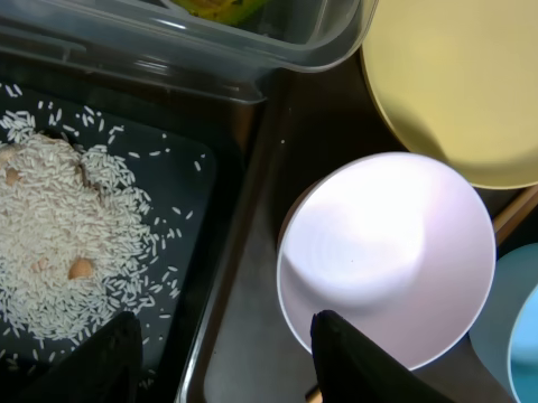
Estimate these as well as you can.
the bowl @ <386, 250> forward distance from tips along the approach axis:
12.5cm
TCP lateral offset to the bowl @ <386, 250>:
10.5cm to the right
